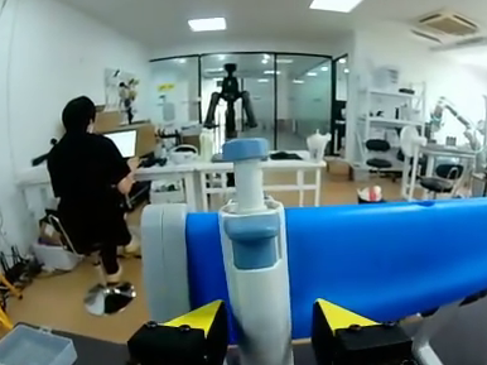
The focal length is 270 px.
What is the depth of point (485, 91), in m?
4.089
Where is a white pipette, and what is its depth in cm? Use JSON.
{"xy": [256, 305], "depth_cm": 9.3}
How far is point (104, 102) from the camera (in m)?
3.208
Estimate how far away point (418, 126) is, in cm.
408.6
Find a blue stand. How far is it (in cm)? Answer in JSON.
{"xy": [395, 251], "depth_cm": 13.0}
